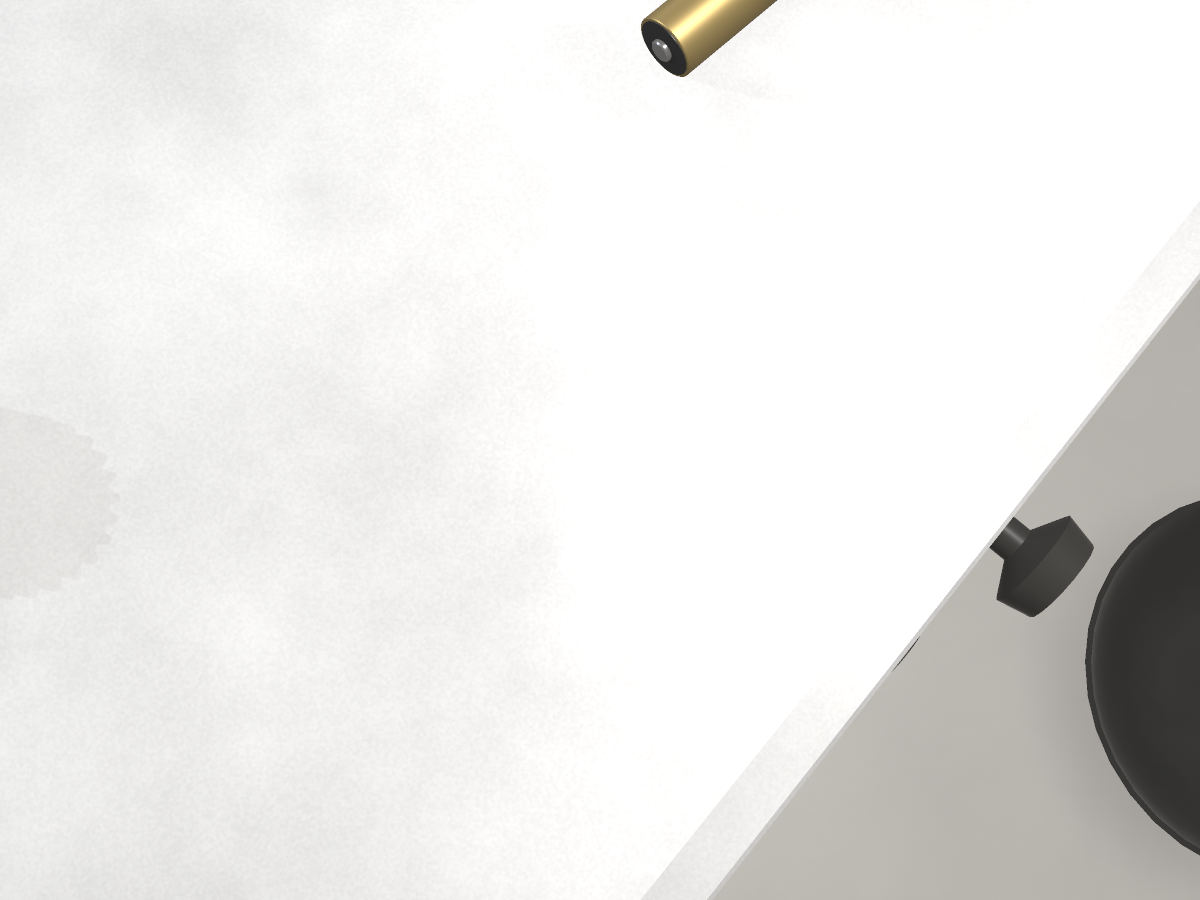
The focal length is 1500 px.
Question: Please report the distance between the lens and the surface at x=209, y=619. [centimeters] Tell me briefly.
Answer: I'd estimate 27.7 cm.

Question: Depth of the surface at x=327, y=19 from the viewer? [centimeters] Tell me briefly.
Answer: The surface at x=327, y=19 sits about 31.1 cm away.

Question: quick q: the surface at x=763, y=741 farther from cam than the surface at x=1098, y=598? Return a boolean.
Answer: False

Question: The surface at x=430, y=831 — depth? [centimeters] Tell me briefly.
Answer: 27.1 cm from the camera.

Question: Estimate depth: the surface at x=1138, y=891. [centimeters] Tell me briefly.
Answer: It's roughly 74.6 cm from the lens.

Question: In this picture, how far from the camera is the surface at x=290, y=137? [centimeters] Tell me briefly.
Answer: 30.3 cm, roughly.

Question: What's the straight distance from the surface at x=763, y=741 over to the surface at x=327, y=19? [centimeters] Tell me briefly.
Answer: They're about 17.1 cm apart.

